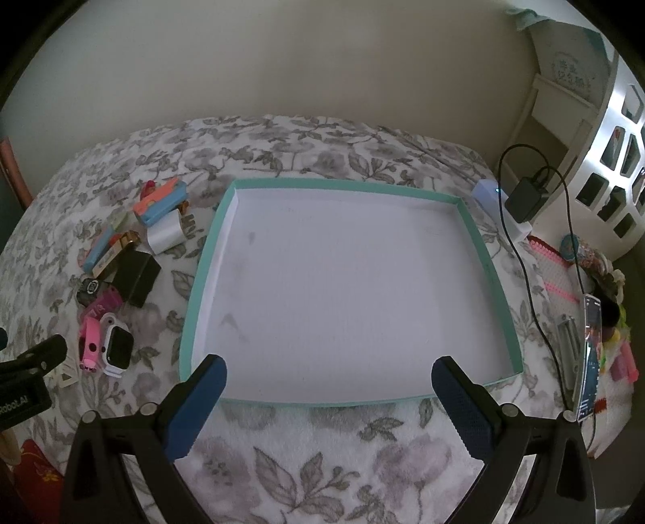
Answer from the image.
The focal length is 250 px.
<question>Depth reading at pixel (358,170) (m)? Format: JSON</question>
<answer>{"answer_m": 0.333}</answer>
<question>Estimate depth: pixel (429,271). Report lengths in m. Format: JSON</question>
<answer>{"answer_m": 0.248}</answer>
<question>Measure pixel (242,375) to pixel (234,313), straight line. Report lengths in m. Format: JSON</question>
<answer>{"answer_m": 0.055}</answer>
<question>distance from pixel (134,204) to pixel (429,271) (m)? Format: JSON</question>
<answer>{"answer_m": 0.415}</answer>
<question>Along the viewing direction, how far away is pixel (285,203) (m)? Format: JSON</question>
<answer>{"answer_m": 0.282}</answer>
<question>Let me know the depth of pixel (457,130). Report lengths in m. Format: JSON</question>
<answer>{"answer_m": 0.449}</answer>
